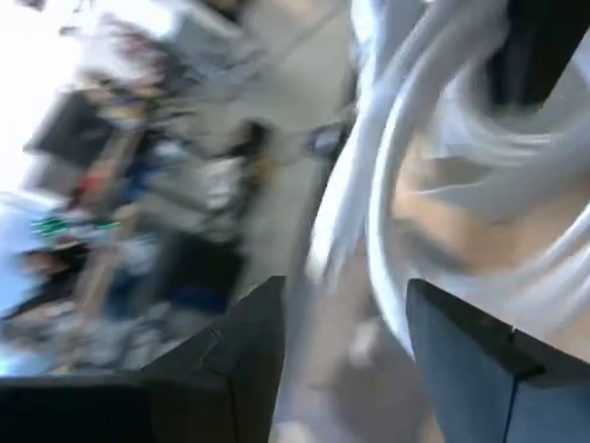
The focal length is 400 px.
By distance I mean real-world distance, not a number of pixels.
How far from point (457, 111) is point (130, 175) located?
133.73 inches

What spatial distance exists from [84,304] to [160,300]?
534 millimetres

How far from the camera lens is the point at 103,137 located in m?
3.29

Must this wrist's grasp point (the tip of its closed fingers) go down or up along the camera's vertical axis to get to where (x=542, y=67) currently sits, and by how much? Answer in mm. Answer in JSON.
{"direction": "up", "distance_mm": 68}

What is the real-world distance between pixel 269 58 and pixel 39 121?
204.5cm

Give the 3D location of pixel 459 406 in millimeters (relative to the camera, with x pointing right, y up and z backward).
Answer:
(32, -36, -75)

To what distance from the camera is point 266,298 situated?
0.09 metres

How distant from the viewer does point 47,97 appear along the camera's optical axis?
322.5 centimetres

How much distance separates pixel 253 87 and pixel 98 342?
8.362 ft

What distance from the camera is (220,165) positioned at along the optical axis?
3443 millimetres

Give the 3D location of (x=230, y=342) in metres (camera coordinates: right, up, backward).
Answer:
(-0.011, -0.021, -0.070)

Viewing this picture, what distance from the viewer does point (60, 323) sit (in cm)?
289.0

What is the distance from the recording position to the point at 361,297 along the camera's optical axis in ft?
1.37

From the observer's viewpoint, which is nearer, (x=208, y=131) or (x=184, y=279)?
(x=184, y=279)

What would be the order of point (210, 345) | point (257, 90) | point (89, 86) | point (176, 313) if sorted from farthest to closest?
point (257, 90) > point (89, 86) > point (176, 313) > point (210, 345)

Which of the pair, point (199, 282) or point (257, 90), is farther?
point (257, 90)

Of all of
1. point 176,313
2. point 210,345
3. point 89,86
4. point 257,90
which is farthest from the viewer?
point 257,90

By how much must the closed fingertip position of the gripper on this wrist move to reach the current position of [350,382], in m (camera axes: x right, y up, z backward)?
(0.040, -0.136, -0.275)

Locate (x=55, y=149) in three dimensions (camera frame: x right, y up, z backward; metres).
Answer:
(-1.848, 0.556, -3.139)

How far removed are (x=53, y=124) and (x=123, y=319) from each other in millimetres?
1603

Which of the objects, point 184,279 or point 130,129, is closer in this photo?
point 184,279

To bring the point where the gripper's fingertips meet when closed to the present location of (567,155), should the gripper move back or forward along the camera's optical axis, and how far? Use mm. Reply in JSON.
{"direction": "forward", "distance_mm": 144}

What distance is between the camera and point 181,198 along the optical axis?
3514 millimetres

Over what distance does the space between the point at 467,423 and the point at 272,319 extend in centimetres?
4.2

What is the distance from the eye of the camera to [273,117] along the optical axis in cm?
360.6

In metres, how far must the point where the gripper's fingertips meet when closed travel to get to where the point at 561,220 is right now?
0.24

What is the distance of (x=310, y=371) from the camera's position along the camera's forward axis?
1.446ft
